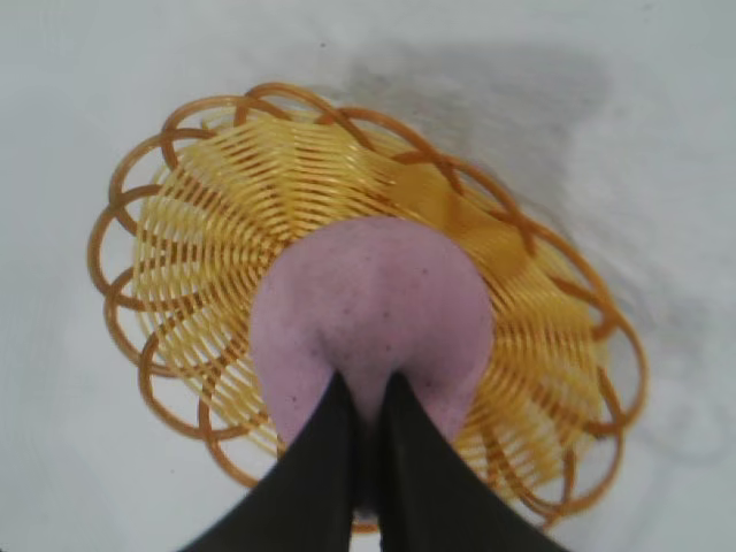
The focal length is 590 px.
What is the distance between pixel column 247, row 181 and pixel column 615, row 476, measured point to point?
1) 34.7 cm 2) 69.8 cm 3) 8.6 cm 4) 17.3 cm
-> 4) 17.3 cm
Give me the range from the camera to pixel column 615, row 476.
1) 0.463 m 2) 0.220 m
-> 2) 0.220 m
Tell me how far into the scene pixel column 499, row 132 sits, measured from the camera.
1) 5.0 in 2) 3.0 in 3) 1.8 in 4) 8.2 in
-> 4) 8.2 in
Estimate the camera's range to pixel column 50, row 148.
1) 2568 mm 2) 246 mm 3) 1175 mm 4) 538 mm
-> 2) 246 mm
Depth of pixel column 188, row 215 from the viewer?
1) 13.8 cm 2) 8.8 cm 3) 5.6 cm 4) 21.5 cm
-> 4) 21.5 cm
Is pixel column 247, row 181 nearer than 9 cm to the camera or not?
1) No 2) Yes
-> 1) No
